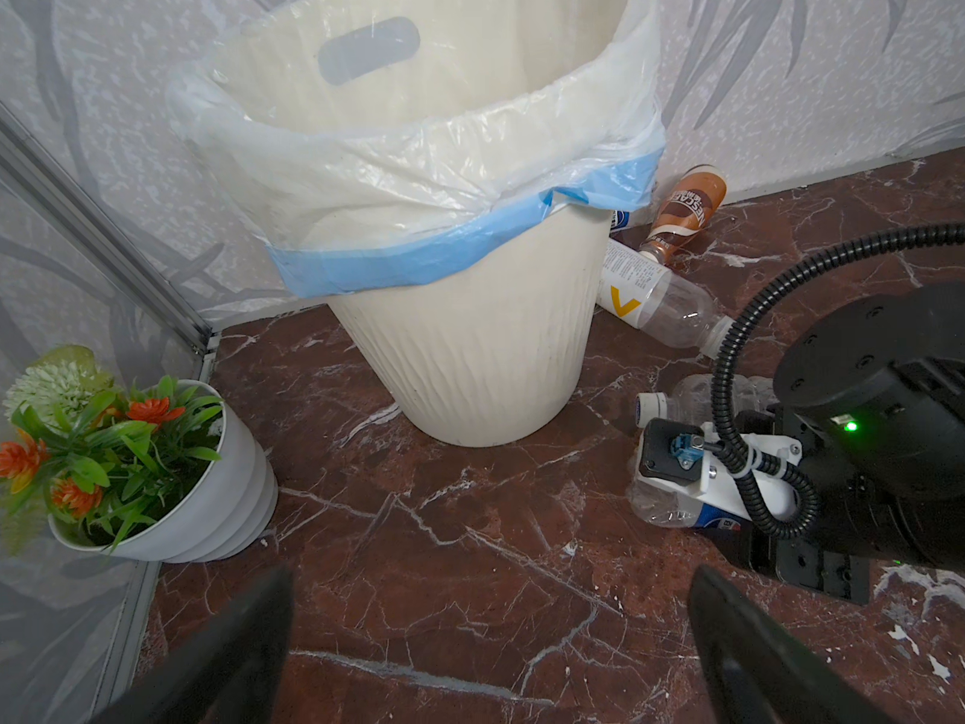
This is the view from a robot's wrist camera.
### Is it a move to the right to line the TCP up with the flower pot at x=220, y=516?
no

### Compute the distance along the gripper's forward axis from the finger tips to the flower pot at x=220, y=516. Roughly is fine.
7 in or so.

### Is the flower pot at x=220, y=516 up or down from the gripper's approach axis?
It's down.

